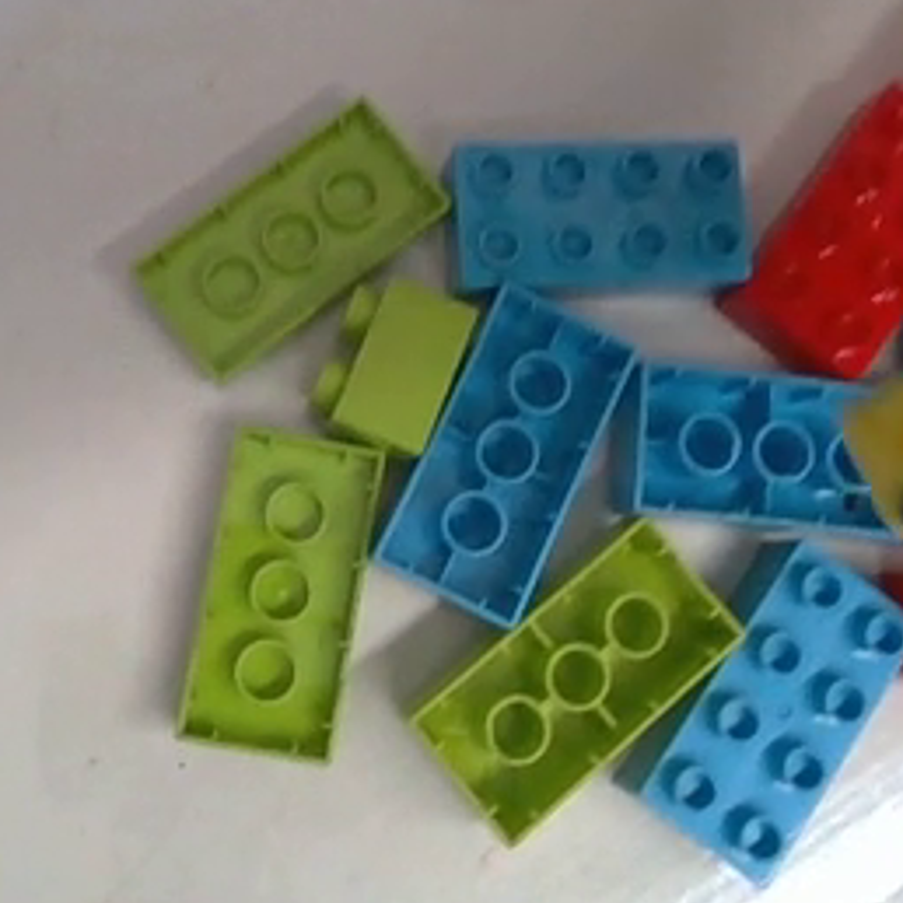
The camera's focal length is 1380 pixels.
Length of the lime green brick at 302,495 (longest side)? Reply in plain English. Roughly 6.2 cm.
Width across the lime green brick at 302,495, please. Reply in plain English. Around 3.0 cm, I'd say.
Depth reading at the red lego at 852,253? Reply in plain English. The red lego at 852,253 sits about 30.0 cm away.
